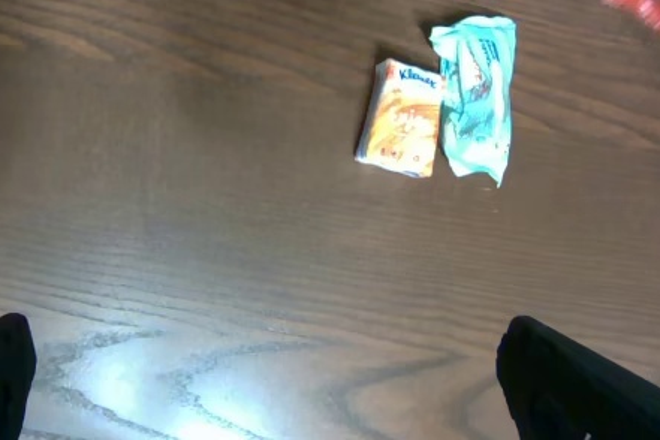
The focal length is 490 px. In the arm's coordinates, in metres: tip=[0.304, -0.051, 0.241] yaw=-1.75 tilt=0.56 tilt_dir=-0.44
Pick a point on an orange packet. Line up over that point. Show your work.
Orange packet: pixel (400, 133)
Spot straight below the gripper: (206, 248)
Error right in the picture ≈ 0.129 m
Error up in the picture ≈ 0.079 m
Picture right, in the arm's axes = (cos(yaw), sin(yaw)) = (cos(-1.75), sin(-1.75)) = (-0.178, -0.984)
Picture up, in the arm's axes = (-sin(yaw), cos(yaw)) = (0.984, -0.178)
Move = error right × picture right + error up × picture up = 0.129 × (-0.178, -0.984) + 0.079 × (0.984, -0.178) = (0.055, -0.141) m
Target = tip + move = (0.304, -0.051) + (0.055, -0.141) = (0.359, -0.192) m
Distance to move = √(0.055² + (-0.141)²) = 0.151 m
Lined up already (within 0.02 m)? 0.151 ≥ 0.02, so no
